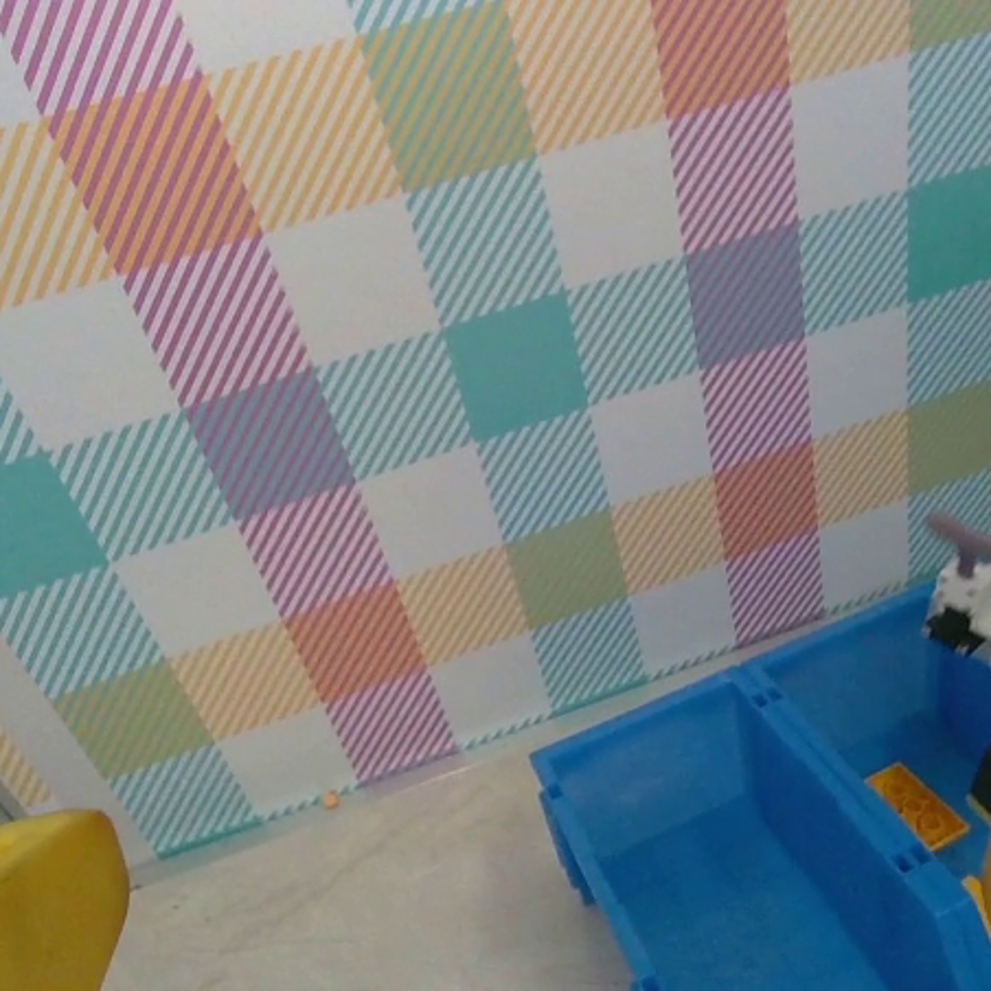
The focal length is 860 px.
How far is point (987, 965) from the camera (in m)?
0.408
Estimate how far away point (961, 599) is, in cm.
39.9
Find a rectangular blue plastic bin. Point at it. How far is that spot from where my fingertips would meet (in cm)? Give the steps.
Where the fingertips would meet: pixel (551, 855), depth ≈ 9.3 cm
Rectangular blue plastic bin: pixel (772, 904), depth ≈ 54.2 cm
Ahead = object depth − fingertip depth = 54.2 − 9.3 = 44.9 cm
Right of the fingertips ≈ 14.4 cm
Down from the fingertips ≈ 20.2 cm
Distance = √(ahead² + right² + down²) = √(44.9² + 14.4² + 20.2²) = 51.3 cm
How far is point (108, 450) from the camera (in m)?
0.543
